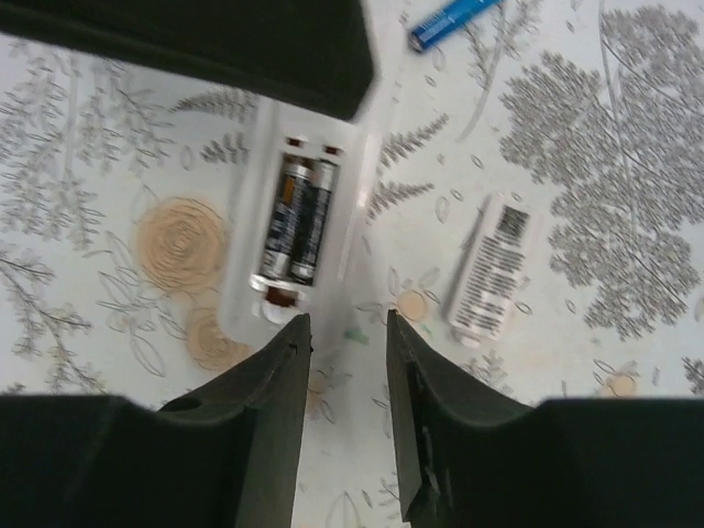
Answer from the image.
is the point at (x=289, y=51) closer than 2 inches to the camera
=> no
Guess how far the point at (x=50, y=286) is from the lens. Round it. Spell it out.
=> seven inches
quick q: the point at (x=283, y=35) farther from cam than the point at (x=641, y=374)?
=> no
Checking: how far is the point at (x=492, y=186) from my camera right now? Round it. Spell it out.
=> seven inches
